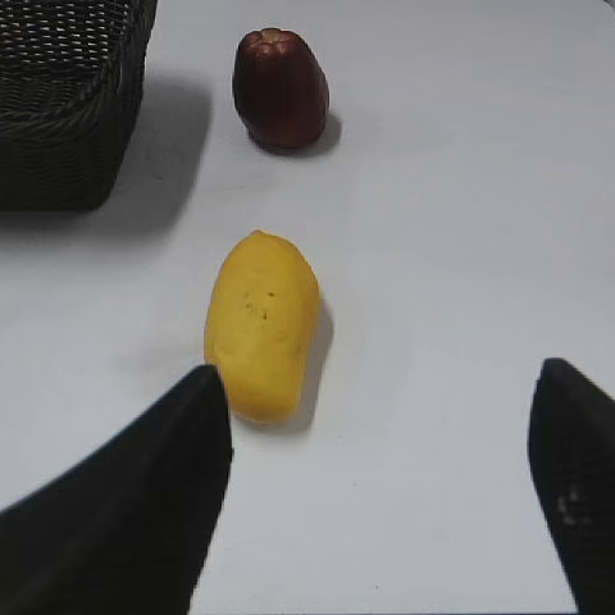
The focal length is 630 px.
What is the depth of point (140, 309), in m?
0.41
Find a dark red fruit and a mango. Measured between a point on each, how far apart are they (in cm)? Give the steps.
Dark red fruit: at (279, 89), depth ≈ 46.8 cm
Mango: at (263, 324), depth ≈ 34.4 cm
Difference across the image ≈ 16.7 cm
Depth difference = 46.8 - 34.4 = 12.4 cm
Distance = sqrt(difference across the image^2 + depth difference^2) = sqrt(16.7^2 + 12.4^2) = 20.8 cm
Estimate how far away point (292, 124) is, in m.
0.48
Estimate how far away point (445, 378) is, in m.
0.38
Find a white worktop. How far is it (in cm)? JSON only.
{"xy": [491, 232], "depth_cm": 45.6}
